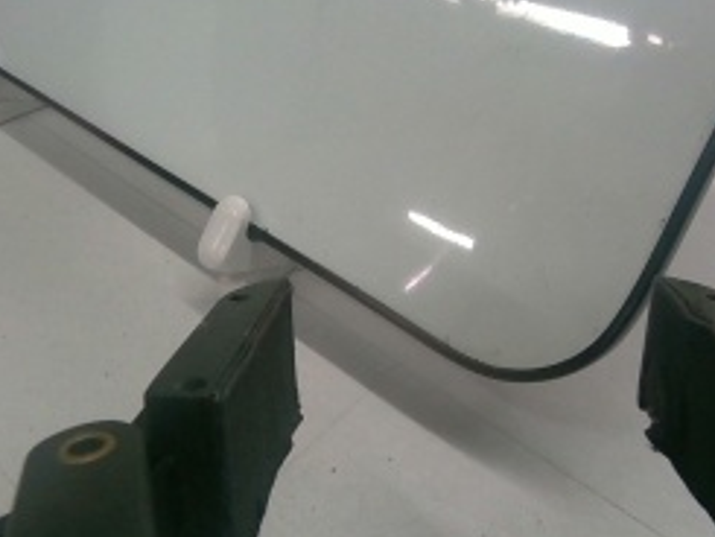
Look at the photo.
camera to the spot at pixel (296, 272) distance pls
Measure in cm. Answer in a sentence.
The camera is 21.7 centimetres from the spot at pixel (296, 272).
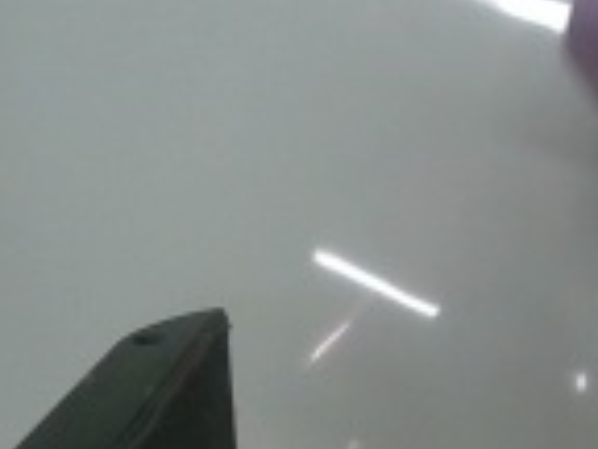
camera to the spot at pixel (234, 122) distance pls
Measure in cm. Answer in a sentence.
The camera is 24.2 centimetres from the spot at pixel (234, 122).
